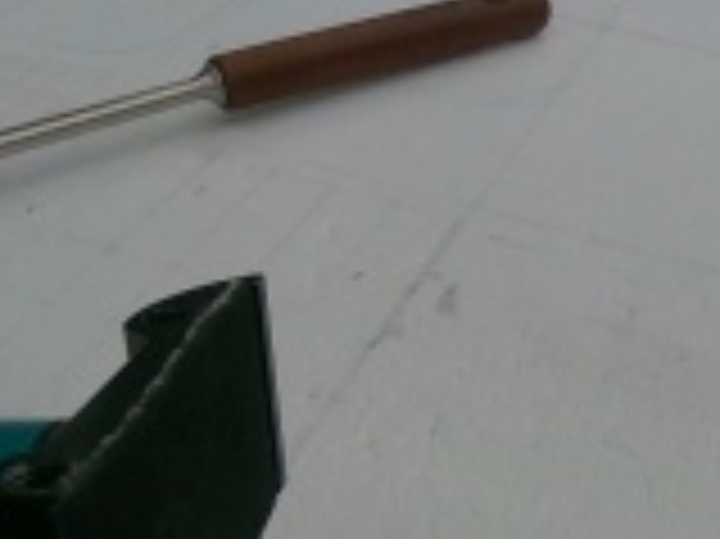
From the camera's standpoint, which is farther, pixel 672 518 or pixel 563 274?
pixel 563 274

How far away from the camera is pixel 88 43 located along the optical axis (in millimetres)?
360

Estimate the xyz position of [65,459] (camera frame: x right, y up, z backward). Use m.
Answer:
(-0.019, -0.013, -0.071)

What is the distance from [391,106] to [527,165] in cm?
5.4

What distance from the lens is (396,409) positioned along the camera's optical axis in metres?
0.22

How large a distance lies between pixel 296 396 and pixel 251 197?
0.257 ft

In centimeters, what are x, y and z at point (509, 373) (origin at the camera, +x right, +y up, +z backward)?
(3.5, -2.4, -22.7)

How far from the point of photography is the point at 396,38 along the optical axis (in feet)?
1.07

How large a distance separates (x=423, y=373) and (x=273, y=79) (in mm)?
124

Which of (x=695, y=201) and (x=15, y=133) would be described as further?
(x=15, y=133)

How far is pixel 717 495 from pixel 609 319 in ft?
0.19

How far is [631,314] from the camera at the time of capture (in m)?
0.24

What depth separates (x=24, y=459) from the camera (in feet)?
0.24

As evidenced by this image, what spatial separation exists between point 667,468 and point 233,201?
14.3cm

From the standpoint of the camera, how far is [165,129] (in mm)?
315

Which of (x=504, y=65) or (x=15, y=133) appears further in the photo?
(x=504, y=65)

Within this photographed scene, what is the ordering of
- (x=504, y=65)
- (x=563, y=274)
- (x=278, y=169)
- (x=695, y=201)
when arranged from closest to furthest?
(x=563, y=274), (x=695, y=201), (x=278, y=169), (x=504, y=65)

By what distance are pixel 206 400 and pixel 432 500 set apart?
0.12 meters

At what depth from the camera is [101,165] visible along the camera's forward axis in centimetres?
30.2

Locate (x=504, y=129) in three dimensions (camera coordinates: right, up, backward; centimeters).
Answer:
(4.6, 4.4, -30.8)

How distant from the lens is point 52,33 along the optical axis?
0.37 metres

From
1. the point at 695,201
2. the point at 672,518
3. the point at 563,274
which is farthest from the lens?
the point at 695,201

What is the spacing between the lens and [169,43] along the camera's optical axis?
1.175 feet
